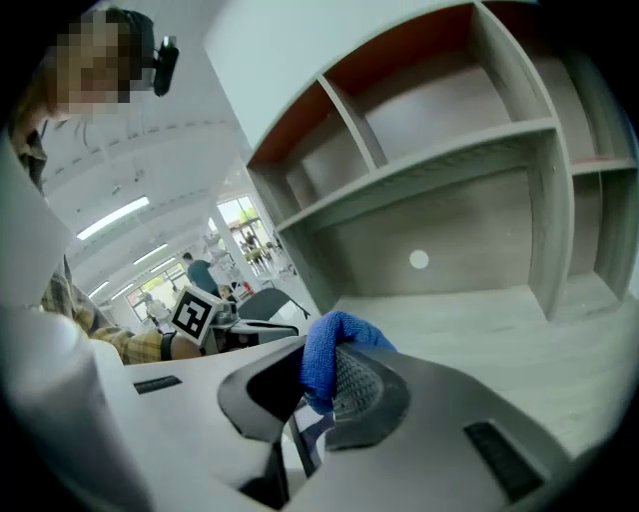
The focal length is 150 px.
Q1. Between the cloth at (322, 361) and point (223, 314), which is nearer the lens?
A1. cloth at (322, 361)

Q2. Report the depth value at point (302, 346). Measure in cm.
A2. 8.7

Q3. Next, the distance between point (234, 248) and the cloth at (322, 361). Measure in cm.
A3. 407.6

